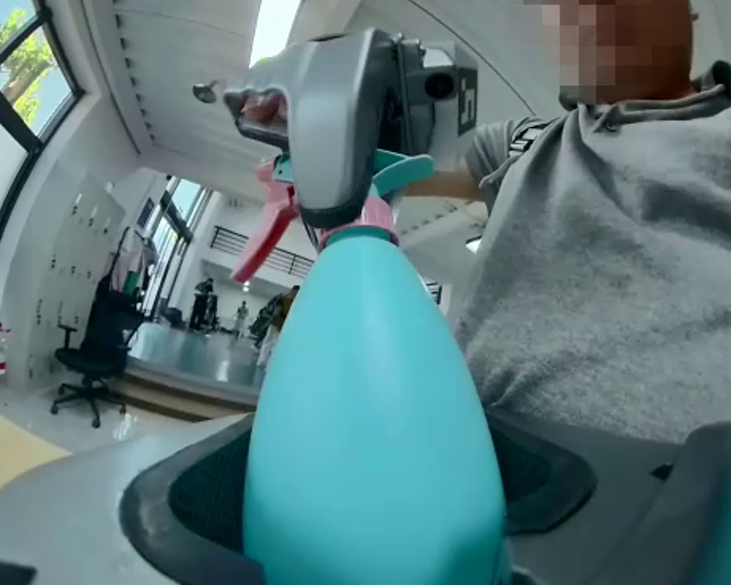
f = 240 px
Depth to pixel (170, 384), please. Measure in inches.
85 inches
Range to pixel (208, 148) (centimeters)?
227 centimeters
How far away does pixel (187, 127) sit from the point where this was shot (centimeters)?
195 centimeters
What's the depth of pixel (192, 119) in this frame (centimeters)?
184 centimeters
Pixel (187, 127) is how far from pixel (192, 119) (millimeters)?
183 millimeters
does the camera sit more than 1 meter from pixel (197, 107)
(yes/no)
Yes
